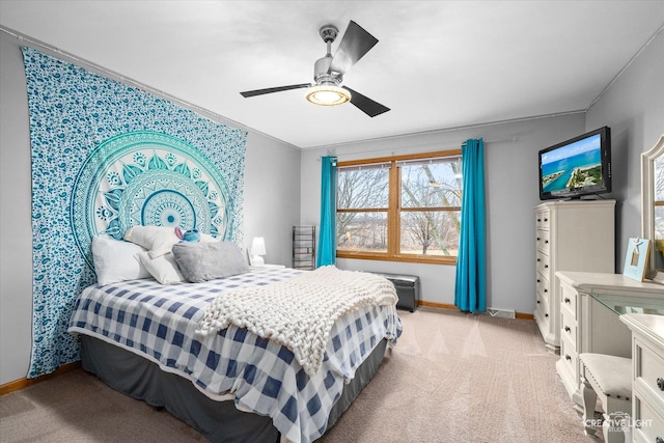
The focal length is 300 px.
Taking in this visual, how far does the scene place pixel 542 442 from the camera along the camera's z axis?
5.55 feet

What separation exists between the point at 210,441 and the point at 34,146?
7.92 ft

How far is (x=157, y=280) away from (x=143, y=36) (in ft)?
6.13

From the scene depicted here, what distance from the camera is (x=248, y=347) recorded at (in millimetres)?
1527

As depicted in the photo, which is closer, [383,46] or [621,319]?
[621,319]

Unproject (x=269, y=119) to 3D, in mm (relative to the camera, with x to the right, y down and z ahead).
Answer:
(-812, -1315, 3910)

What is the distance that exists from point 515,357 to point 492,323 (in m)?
0.99

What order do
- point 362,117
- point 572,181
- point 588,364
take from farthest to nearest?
point 362,117
point 572,181
point 588,364

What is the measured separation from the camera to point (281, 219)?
194 inches

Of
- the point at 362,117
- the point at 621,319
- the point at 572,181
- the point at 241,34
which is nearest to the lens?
the point at 621,319

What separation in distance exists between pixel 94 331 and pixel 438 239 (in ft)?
13.3

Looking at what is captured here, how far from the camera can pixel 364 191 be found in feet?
16.4

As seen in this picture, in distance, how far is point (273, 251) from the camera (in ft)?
15.5

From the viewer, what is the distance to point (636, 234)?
2.43 metres

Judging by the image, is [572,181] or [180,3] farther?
[572,181]

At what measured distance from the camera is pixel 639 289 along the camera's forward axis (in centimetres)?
176

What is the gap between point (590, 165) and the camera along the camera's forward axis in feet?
9.12

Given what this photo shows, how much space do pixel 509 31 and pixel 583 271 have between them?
220cm

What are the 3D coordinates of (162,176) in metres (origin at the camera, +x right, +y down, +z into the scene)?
(-1.74, -0.46, 3.10)

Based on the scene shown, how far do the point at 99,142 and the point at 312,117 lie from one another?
2249 mm

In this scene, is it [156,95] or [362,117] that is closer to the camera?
[156,95]

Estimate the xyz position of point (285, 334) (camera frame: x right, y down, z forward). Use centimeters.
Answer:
(-22, 55, 146)

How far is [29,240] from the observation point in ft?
7.36
